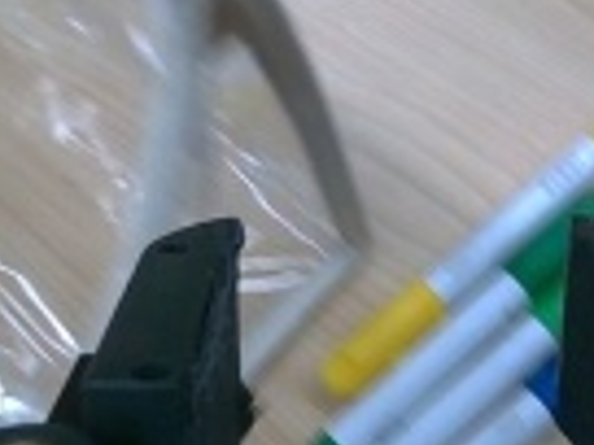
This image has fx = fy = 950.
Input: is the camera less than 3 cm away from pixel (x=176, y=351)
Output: no
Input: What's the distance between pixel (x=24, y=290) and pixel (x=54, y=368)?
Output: approximately 3.1 cm
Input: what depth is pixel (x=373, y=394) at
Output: approximately 30.7 cm
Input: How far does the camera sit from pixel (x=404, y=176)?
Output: approximately 34.7 cm
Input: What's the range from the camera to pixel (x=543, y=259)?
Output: approximately 31.9 cm
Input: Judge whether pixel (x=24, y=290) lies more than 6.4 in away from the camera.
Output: yes
